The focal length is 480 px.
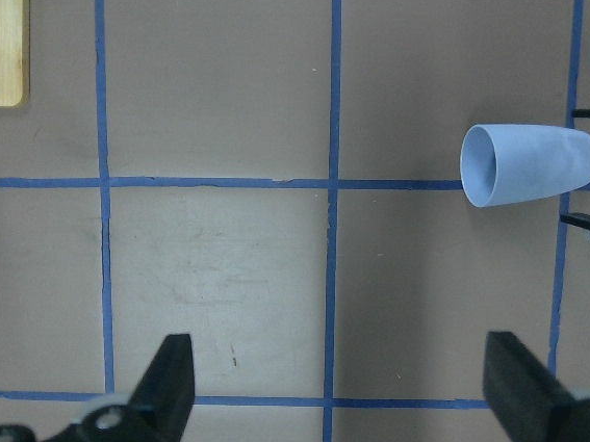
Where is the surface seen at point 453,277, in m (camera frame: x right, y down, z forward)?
(0.167, 0.059, 0.508)

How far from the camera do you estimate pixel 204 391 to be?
0.52 meters

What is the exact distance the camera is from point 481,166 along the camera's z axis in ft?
1.55

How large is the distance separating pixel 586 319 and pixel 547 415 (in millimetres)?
484

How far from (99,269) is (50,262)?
5.3cm

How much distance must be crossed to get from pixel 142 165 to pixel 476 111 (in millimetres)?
354

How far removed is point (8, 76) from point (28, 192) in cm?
11.9

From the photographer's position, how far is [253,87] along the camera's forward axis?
500 mm

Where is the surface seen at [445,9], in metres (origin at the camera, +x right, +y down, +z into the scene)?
(0.156, -0.219, 0.502)

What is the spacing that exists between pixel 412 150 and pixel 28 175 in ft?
1.32

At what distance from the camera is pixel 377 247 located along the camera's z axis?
508 mm

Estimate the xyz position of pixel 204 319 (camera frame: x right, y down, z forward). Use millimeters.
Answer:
(-96, 105, 512)

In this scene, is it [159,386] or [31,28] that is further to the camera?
[31,28]

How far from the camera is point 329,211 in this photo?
50.7 cm

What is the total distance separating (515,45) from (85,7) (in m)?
0.45

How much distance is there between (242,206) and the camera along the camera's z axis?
1.665 ft

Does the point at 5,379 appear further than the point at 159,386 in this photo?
Yes

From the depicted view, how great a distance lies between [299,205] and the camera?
1.662 ft

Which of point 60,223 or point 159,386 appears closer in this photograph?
point 159,386

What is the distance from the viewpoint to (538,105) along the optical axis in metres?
0.51

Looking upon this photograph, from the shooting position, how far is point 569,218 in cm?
46.6
